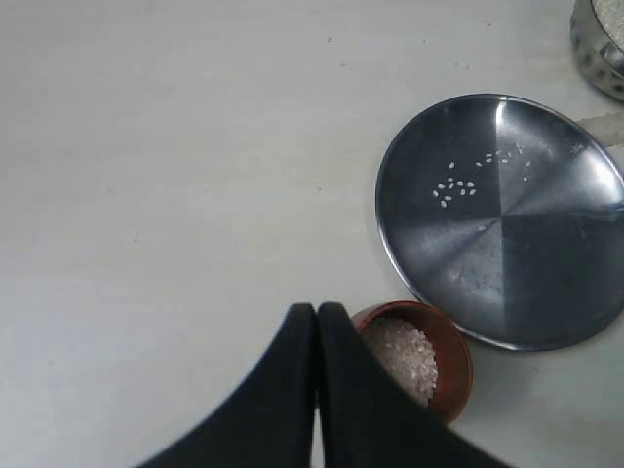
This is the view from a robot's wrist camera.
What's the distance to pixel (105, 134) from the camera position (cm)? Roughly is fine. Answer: 37
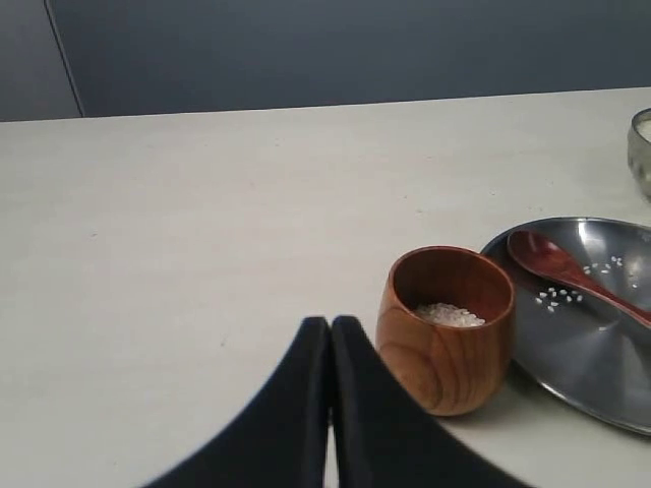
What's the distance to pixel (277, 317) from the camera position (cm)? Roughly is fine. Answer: 36
